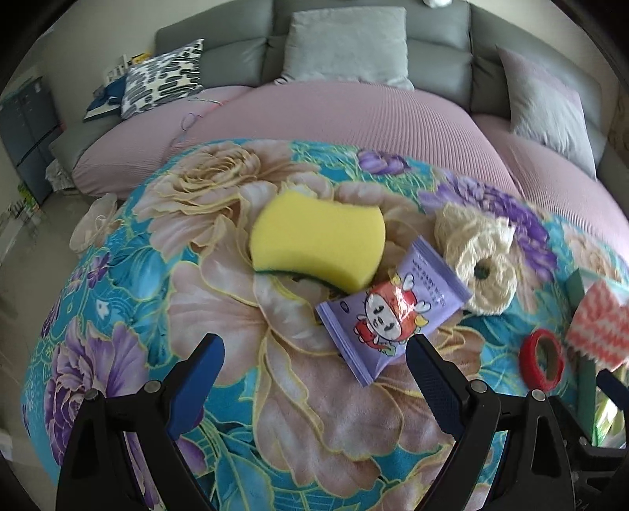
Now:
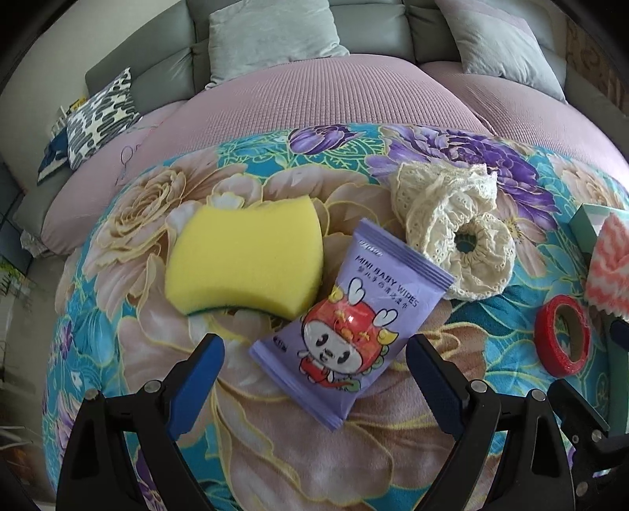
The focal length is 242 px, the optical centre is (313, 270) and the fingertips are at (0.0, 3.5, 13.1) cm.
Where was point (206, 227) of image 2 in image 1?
[293, 205]
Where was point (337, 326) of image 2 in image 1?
[391, 302]
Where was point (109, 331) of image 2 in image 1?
[161, 270]
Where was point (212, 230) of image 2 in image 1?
[301, 210]
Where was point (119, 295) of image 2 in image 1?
[179, 241]
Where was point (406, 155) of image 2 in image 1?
[449, 197]
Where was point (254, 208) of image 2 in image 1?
[332, 203]
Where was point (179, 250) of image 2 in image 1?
[267, 216]
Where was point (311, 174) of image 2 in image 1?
[374, 191]
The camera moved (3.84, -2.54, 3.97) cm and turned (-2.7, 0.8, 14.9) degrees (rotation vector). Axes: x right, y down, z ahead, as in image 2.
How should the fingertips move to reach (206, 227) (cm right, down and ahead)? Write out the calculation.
Match in image 1: (293, 205)
Lens distortion: too large to triangulate
Estimated depth ≈ 14.6 cm
Right of the camera ≈ -7.0 cm
Down from the camera ≈ -2.8 cm
Offset = (right, down, depth) - fingertips = (-7.0, -2.8, 14.6) - (0.0, 3.5, 13.1) = (-7.0, -6.3, 1.5) cm
If I closed now, would that point be between the fingertips? no
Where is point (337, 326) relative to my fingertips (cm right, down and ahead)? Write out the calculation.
Match in image 1: (391, 302)
Lens distortion: small
Corrected for the turn = (391, 302) rotated by (2.7, -0.8, -14.9) degrees = (391, 270)
Disparity in y = 270 - 326 = -56 px
Pixels from centre = 270 - 270 = 0 px
Depth = (focal length × move down - pixels from centre × move ahead) / disparity = (242 × (-2.54) - 0 × 3.97) / (-56) = (-614.68 - 0) / (-56) = -614.68 / (-56) = 11.0 cm
Right of the camera = (x - centre x) × depth / focal length = (337 - 313) × 11.0 / 242 = 1.1 cm
Down from the camera = (y - centre y) × depth / focal length = (326 - 270) × 11.0 / 242 = 2.5 cm
Offset = (right, down, depth) - fingertips = (1.1, 2.5, 11.0) - (0.0, 3.5, 13.1) = (1.1, -1.0, -2.1) cm
If I closed now, would that point be between the fingertips? maybe
